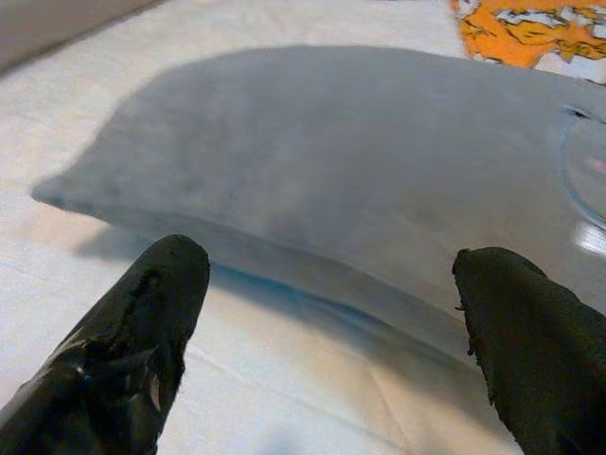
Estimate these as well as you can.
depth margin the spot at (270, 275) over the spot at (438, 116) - 0.037 meters.
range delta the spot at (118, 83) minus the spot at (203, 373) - 0.304 meters.
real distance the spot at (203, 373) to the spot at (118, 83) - 0.470 meters.
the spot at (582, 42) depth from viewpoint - 0.670 meters.
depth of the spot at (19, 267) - 0.302 meters.
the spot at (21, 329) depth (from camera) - 0.266 meters.
